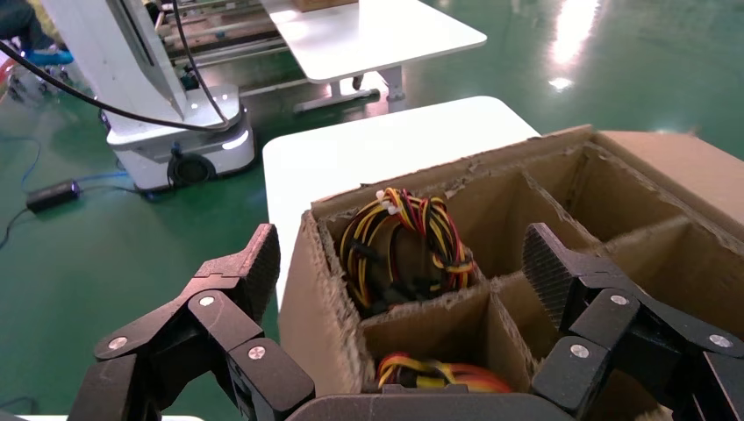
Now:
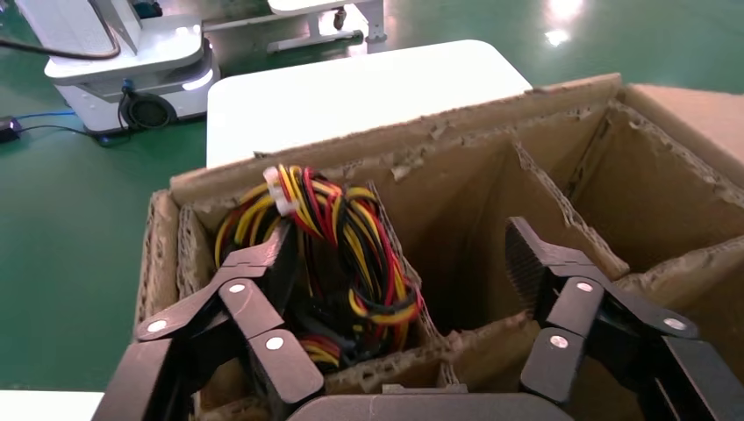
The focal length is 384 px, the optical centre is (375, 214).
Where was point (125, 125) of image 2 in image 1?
[171, 183]
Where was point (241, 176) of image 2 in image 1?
[353, 198]
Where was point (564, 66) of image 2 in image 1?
[568, 111]
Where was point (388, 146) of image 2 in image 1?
[441, 177]
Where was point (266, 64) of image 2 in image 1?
[294, 123]
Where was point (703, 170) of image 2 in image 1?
[647, 183]
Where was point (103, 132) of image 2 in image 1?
[151, 190]
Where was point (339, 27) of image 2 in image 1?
[357, 87]
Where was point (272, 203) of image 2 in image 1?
[380, 211]
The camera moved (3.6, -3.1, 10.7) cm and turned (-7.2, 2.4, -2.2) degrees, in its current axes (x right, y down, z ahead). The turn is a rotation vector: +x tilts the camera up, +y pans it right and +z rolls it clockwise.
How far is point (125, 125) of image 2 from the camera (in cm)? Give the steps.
Same point in image 1: (171, 183)
Lens distortion: small
With the camera's turn undone = (171, 183) rotated by (7.2, -2.4, 2.2) degrees = (148, 124)
Disparity in x = 148 - 125 = 23 px
Pixels from centre = 148 - 375 = -227 px
Depth = (focal length * move right - pixels from centre * move ahead) / disparity = (384 * 3.6 - (-227) * 10.7) / 23 = (1382.4 - (-2428.9)) / 23 = 3811.3 / 23 = 165.7 cm
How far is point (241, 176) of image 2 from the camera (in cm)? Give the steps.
Same point in image 1: (353, 198)
Lens distortion: small
With the camera's turn undone = (353, 198) rotated by (7.2, -2.4, 2.2) degrees = (338, 148)
Disparity in x = 338 - 241 = 97 px
Pixels from centre = 338 - 375 = -37 px
Depth = (focal length * move right - pixels from centre * move ahead) / disparity = (384 * 3.6 - (-37) * 10.7) / 97 = (1382.4 - (-395.9)) / 97 = 1778.3 / 97 = 18.3 cm
